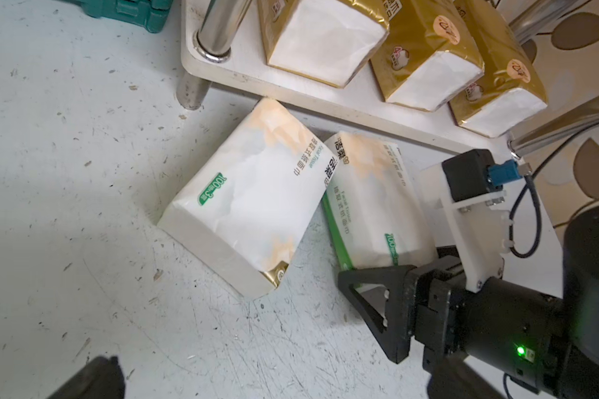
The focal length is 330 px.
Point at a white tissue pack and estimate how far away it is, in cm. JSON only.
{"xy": [374, 195], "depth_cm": 29.5}
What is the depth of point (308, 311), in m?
0.280
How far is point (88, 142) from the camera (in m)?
0.242
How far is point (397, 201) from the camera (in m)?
0.306
